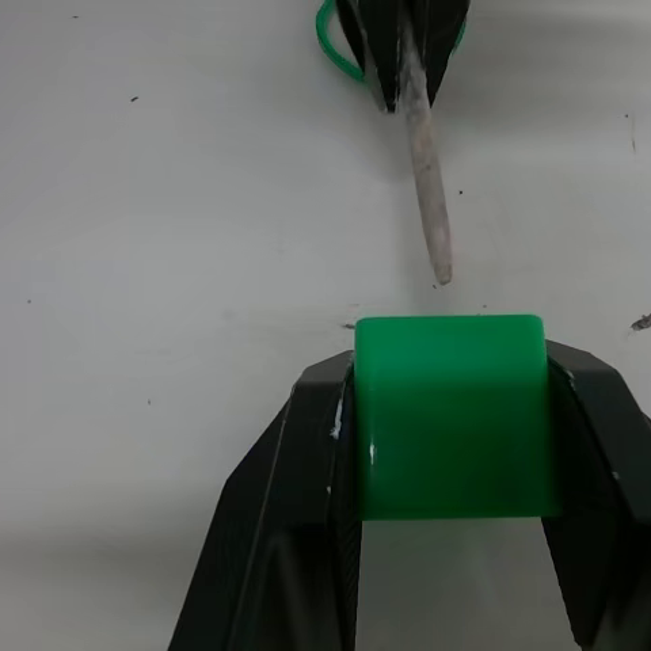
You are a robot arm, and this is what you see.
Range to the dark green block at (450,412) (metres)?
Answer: Around 0.074m.
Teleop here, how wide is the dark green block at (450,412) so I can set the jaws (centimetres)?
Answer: 2.7cm, roughly.
